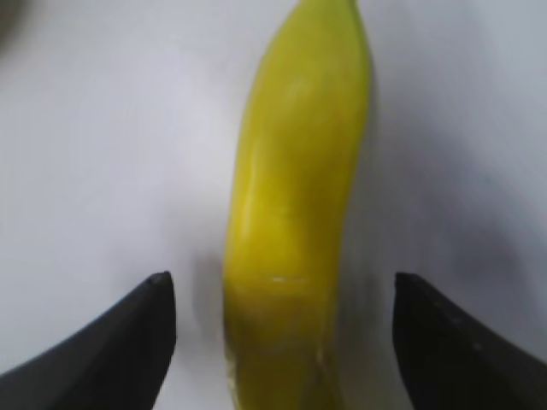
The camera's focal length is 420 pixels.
The banana at <304, 117> lies roughly 5 cm from the fingertips.
